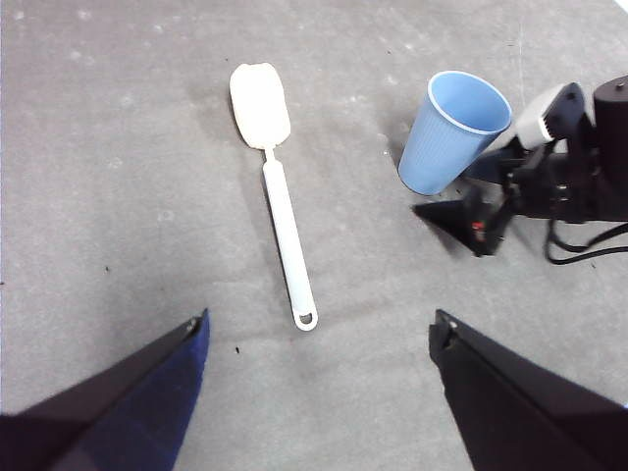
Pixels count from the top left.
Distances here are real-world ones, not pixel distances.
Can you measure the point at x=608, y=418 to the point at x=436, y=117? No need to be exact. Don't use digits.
thirty-seven centimetres
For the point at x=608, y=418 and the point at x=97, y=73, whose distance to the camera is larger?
the point at x=97, y=73
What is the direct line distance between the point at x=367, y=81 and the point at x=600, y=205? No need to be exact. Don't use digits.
thirty-four centimetres
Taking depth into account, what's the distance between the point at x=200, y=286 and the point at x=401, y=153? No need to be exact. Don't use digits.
twenty-eight centimetres
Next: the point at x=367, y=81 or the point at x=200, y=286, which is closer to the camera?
the point at x=200, y=286
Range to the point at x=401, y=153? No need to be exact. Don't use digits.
fifty-two centimetres
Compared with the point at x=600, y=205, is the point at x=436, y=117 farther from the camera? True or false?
true
